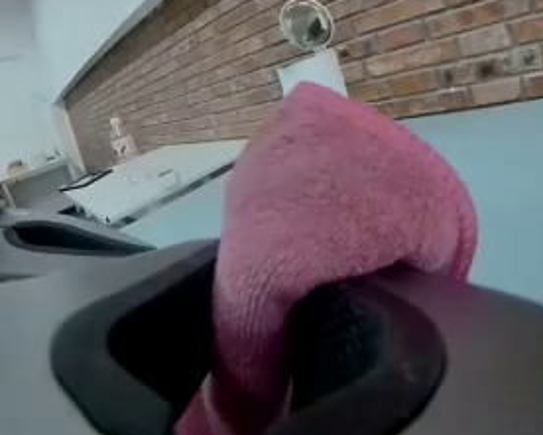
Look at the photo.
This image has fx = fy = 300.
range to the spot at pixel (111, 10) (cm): 113.4
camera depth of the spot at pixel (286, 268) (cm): 8.7
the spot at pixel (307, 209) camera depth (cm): 8.9
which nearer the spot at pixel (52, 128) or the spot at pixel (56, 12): spot at pixel (56, 12)
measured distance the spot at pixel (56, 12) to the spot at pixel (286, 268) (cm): 295.1
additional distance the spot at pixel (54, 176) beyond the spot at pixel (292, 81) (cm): 252.2
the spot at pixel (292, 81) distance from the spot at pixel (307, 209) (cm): 54.9
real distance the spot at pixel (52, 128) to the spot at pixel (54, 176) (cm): 59.1
